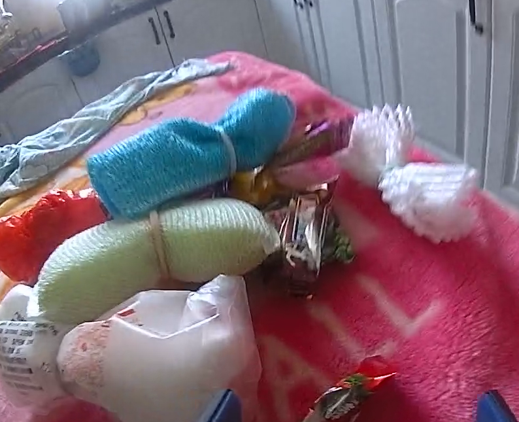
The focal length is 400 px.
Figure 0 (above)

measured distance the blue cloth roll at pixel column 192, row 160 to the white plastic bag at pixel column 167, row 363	13.5 cm
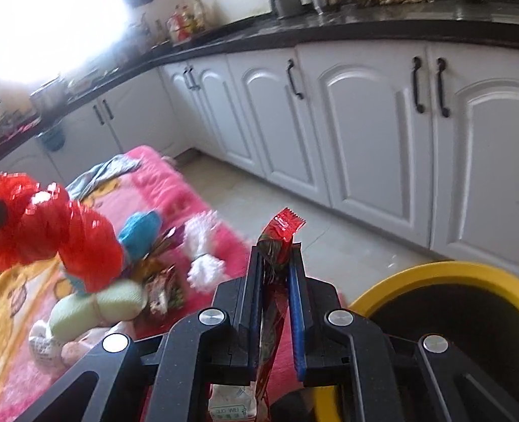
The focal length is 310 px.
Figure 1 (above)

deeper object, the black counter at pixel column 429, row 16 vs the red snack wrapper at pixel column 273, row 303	the black counter
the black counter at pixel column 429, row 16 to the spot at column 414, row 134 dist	27.8 cm
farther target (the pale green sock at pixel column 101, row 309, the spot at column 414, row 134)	the spot at column 414, row 134
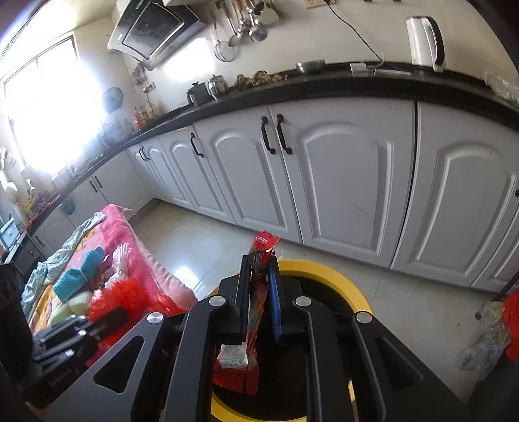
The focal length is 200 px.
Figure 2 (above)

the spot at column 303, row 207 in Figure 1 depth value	131.7 cm
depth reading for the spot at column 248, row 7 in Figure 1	155.7 cm
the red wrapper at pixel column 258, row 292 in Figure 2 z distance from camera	11.2 cm
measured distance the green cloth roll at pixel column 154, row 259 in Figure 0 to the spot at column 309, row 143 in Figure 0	13.7 cm
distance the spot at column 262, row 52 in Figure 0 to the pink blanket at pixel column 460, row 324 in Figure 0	180.4 cm
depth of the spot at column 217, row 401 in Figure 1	10.2 cm
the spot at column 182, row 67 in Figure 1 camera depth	143.1 cm
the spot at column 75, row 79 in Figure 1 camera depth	174.6 cm
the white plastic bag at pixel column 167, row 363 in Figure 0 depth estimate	12.2 cm
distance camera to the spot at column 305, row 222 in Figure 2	75.3 cm
